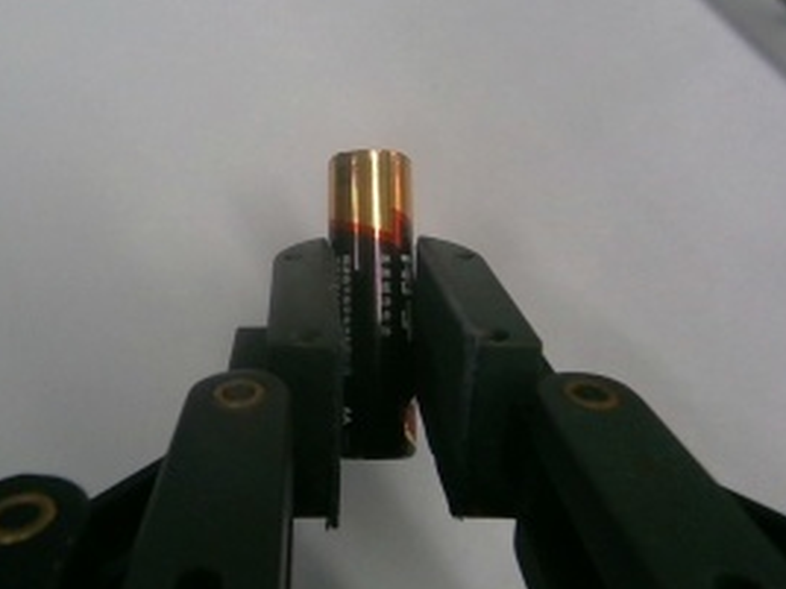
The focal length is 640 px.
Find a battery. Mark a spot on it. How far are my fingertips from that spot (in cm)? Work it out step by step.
Where the fingertips would meet: at (363, 303), depth: about 11.2 cm
Battery: at (371, 191), depth: about 10.6 cm
Forward = object depth - fingertip depth = 10.6 - 11.2 = -0.6 cm
Right of the fingertips: about 0.1 cm
Down from the fingertips: about -1.9 cm
Total distance = sqrt(forward^2 + right^2 + down^2) = sqrt((-0.6)^2 + 0.1^2 + (-1.9)^2) = 2.0 cm
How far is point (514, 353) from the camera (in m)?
0.07
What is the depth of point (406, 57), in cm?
16.5
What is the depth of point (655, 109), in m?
0.15
